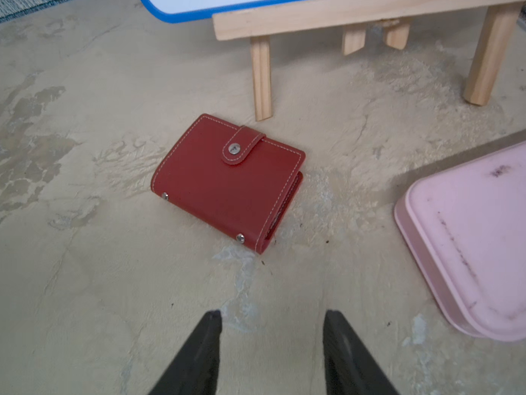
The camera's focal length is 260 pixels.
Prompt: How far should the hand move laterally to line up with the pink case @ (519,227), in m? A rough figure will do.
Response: Right 0.14 meters.

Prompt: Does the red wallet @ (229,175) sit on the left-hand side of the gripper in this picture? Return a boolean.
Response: True

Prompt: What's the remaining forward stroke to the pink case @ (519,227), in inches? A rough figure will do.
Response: About 2 inches.

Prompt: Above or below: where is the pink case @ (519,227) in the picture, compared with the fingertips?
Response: Above.

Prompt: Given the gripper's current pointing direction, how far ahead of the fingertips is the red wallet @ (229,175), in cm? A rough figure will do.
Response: About 12 centimeters.

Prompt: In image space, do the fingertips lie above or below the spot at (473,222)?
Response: Below.

